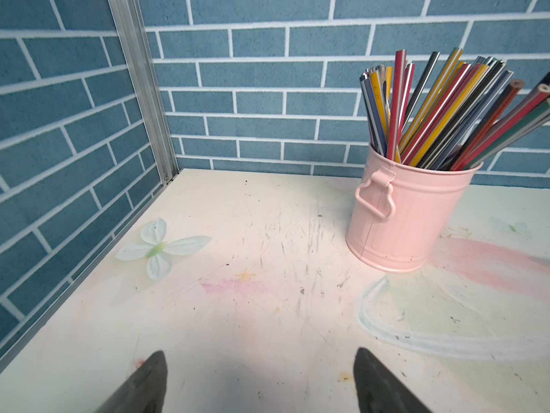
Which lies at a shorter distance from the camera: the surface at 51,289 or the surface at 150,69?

surface at 51,289

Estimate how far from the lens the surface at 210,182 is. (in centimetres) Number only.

43.1

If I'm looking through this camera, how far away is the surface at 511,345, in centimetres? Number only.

21.0

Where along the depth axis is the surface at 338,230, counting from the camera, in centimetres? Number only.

32.6

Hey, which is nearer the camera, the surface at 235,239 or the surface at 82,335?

surface at 82,335

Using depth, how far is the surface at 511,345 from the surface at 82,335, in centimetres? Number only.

39.0

